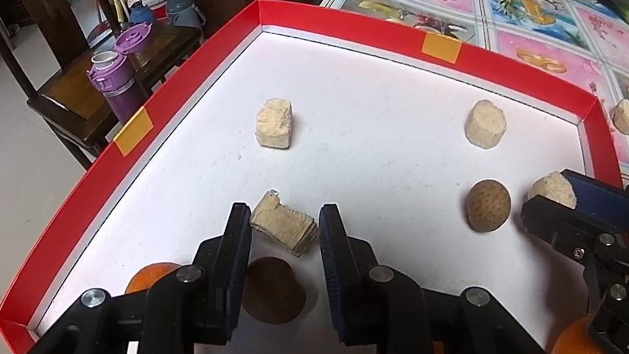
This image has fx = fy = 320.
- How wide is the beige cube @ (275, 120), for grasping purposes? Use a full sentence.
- The true width of the beige cube @ (275, 120) is 1.8 centimetres.
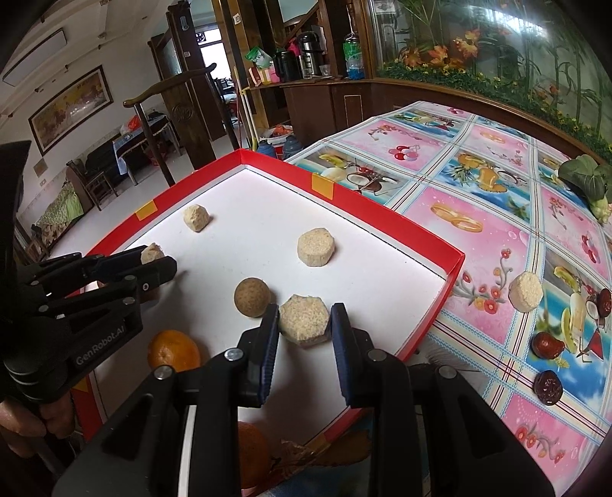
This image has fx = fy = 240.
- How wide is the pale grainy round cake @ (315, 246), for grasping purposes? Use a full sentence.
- The true width of the pale grainy round cake @ (315, 246) is 2.5 centimetres.
